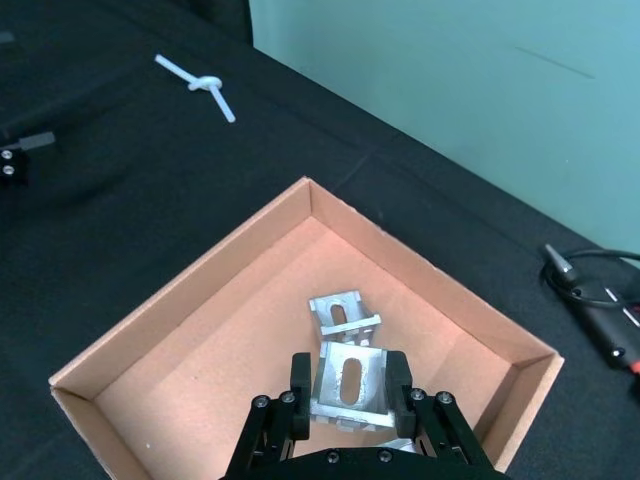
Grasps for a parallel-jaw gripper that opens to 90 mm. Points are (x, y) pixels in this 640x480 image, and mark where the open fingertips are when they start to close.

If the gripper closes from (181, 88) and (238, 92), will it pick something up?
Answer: No

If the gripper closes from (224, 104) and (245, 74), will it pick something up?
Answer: No

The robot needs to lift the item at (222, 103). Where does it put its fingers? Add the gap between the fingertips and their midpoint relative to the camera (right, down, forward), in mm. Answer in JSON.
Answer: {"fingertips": [[193, 104], [218, 75]], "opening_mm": 51, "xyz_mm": [-115, -155, 400]}

